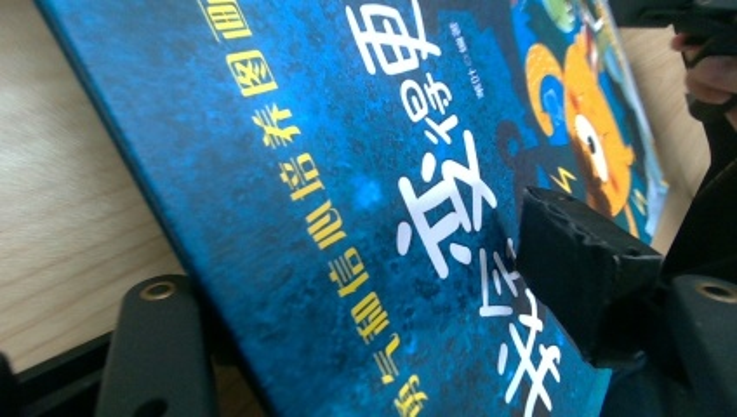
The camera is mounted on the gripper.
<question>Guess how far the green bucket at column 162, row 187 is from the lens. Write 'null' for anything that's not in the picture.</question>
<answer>null</answer>
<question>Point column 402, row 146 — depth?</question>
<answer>The camera is 97 mm from point column 402, row 146.</answer>
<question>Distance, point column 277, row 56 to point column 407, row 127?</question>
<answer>Somewhere around 37 mm.</answer>
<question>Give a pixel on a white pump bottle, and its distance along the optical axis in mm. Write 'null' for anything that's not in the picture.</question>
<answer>null</answer>
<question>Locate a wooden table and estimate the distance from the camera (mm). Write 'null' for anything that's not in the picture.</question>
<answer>column 59, row 200, 86 mm</answer>
